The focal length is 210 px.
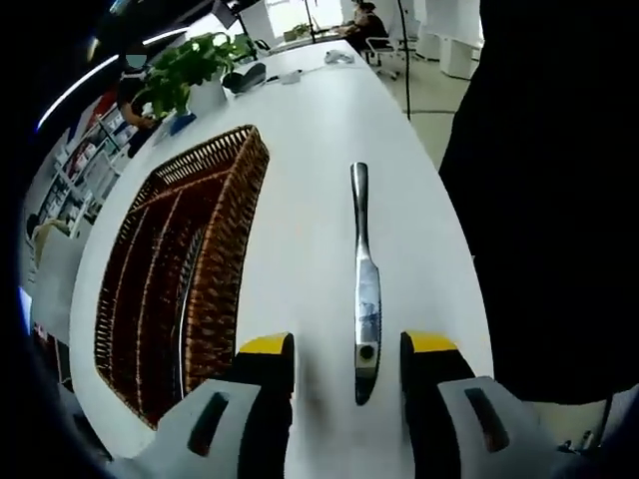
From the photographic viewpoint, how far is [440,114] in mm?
1503

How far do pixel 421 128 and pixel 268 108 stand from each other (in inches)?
58.25

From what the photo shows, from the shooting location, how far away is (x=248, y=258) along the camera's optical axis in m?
0.183

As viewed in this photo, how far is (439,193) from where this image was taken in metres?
0.188

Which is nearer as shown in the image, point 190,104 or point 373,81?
point 373,81

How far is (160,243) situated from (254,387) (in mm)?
188

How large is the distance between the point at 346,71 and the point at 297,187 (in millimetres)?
484

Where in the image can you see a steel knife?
(362,261)

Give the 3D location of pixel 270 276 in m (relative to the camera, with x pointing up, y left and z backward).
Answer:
(-0.026, 0.058, -0.170)

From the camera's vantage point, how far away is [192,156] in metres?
0.250

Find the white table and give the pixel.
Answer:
[300, 150]

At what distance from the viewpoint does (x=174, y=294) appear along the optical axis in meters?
0.168

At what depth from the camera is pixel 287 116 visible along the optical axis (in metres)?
0.322

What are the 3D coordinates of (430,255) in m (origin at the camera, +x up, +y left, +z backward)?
(-0.008, -0.074, -0.158)

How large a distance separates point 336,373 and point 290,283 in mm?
79

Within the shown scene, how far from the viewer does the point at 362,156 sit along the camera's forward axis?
22.8 cm

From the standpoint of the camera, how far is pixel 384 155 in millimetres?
225

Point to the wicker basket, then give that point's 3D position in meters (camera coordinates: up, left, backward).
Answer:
[222, 249], at (-0.003, 0.096, -0.155)

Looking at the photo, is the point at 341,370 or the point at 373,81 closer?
the point at 341,370

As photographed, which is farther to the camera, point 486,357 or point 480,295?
point 480,295
